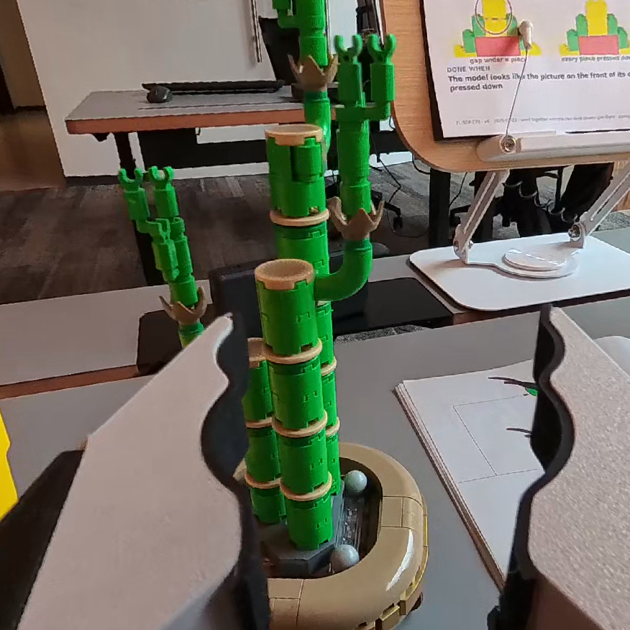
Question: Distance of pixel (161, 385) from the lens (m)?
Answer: 0.110 metres.

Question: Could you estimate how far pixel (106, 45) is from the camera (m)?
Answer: 4.184 metres.

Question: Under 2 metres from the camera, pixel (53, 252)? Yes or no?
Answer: No.

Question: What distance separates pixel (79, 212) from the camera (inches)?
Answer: 150.9 inches.

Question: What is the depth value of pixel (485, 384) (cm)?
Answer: 38.2 centimetres.

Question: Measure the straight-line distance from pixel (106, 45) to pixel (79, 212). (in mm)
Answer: 1186 millimetres.

